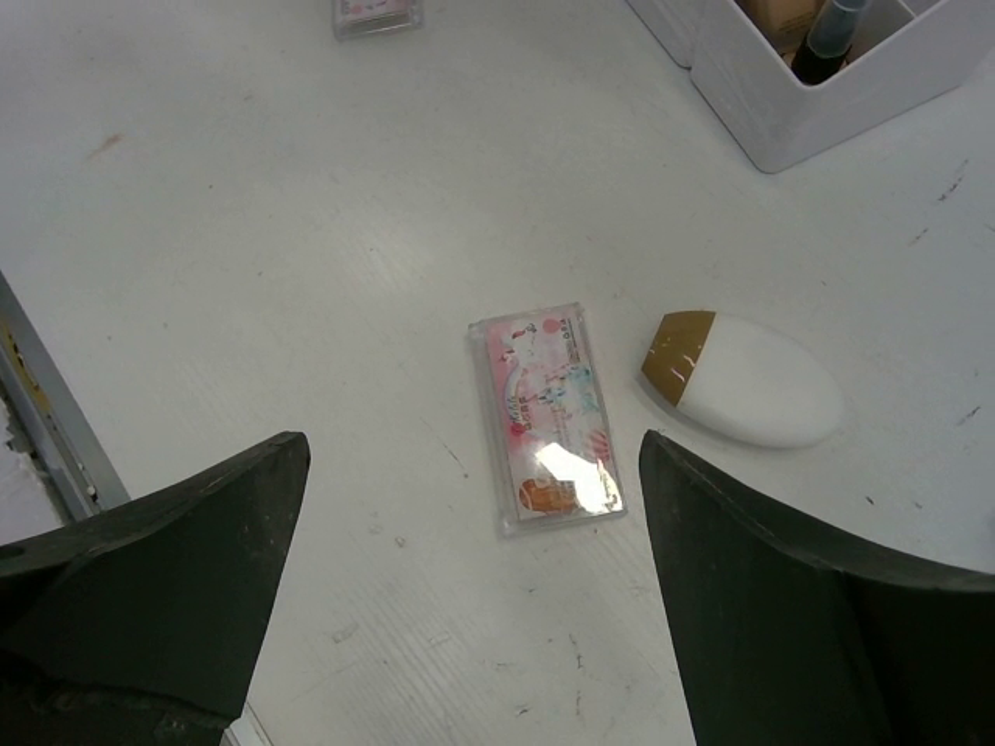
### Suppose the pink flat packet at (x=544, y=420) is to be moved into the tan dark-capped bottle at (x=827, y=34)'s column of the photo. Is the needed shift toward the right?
yes

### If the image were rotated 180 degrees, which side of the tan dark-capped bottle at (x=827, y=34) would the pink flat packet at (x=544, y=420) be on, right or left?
right

